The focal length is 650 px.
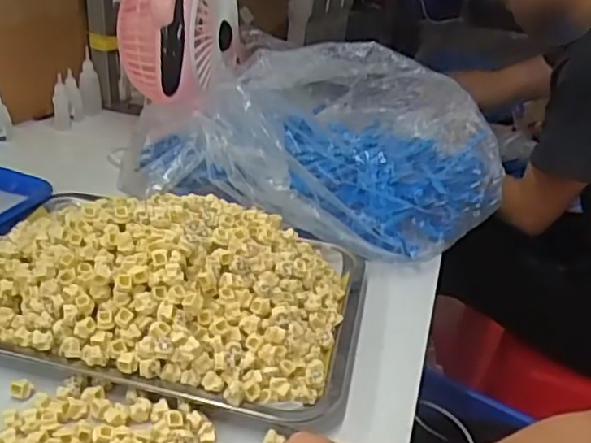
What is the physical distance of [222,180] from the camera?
0.627 meters

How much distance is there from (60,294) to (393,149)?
44.1 cm

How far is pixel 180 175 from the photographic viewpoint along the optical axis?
640 millimetres

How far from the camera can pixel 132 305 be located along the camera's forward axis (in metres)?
0.481

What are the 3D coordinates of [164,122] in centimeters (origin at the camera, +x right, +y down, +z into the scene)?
(-14.8, -11.2, 73.2)

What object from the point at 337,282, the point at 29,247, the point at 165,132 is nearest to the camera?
the point at 29,247

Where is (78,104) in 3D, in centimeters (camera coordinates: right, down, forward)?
(-32.7, -17.7, 96.3)

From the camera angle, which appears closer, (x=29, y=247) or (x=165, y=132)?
(x=29, y=247)

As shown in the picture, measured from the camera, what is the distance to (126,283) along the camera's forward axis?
0.484 metres

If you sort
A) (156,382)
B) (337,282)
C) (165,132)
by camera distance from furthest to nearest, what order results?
(165,132) → (337,282) → (156,382)

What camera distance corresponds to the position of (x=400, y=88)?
0.807 metres

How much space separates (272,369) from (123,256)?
5.85 inches

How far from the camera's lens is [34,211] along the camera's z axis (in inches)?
26.59

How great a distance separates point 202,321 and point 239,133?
0.803 ft

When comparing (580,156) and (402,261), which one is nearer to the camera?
(402,261)

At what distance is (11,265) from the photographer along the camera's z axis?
518 mm

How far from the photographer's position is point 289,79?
0.856m

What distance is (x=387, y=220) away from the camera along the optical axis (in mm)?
682

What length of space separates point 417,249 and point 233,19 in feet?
1.517

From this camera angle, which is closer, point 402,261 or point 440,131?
point 402,261

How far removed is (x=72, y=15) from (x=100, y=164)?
24.6cm

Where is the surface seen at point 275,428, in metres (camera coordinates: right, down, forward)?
(-0.014, 0.143, 0.450)

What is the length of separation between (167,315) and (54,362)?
0.091 metres
